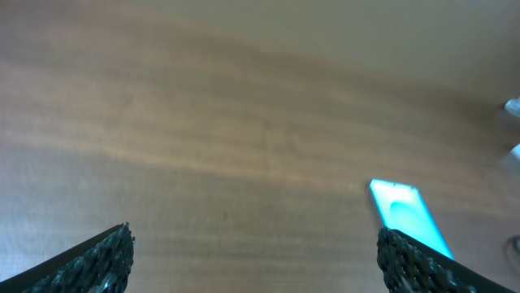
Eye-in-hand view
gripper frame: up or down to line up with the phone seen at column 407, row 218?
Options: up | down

down

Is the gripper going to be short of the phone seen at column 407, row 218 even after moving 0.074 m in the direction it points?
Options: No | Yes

Yes

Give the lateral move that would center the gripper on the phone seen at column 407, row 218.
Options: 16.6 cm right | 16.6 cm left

16.6 cm right

